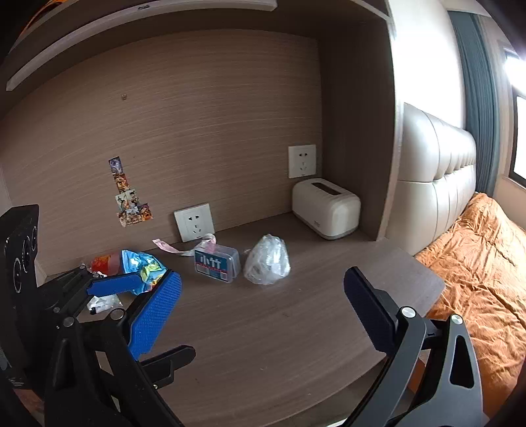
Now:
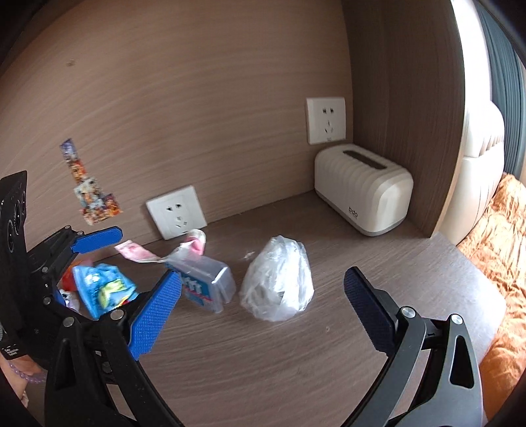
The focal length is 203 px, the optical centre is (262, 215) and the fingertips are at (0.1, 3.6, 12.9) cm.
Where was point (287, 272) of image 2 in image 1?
[273, 255]
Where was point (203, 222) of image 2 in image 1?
[213, 231]
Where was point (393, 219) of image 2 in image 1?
[345, 228]
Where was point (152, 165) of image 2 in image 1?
[182, 186]
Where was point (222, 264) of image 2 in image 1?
[234, 249]
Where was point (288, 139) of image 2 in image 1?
[275, 174]
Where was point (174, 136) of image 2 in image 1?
[199, 168]
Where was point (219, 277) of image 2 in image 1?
[233, 256]
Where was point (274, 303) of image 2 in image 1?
[265, 274]
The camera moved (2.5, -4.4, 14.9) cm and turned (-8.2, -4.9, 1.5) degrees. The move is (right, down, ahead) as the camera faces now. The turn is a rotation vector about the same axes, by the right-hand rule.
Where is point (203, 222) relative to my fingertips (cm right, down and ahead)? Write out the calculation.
Match in image 1: (213, 231)
Lens distortion: small
With the camera's turn undone = (213, 231) rotated by (8.2, 4.9, -1.5) degrees = (231, 203)
Disparity in x = 231 − 203 = 28 px
Pixels from centre = 231 − 262 = -31 px
Depth = (focal length × move right − pixels from centre × move ahead) / disparity = (203 × 2.5 − (-31) × 14.9) / 28 = (507.5 − (-461.9)) / 28 = 969.4 / 28 = 34.6 cm
Right of the camera ≈ -10.3 cm
Down from the camera ≈ 1.2 cm
Offset = (right, down, depth) − fingertips = (-10.3, 1.2, 34.6) − (0.1, 3.6, 12.9) = (-10.4, -2.4, 21.7) cm
Would the fingertips close on that exact spot? no
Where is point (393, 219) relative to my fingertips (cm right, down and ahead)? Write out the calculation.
Match in image 1: (345, 228)
Lens distortion: too large to triangulate
Depth ≈ 26.0 cm
Right of the camera ≈ 19.8 cm
Down from the camera ≈ 0.5 cm
Offset = (right, down, depth) − fingertips = (19.8, 0.5, 26.0) − (0.1, 3.6, 12.9) = (19.7, -3.1, 13.1) cm
Would the fingertips close on that exact spot? no
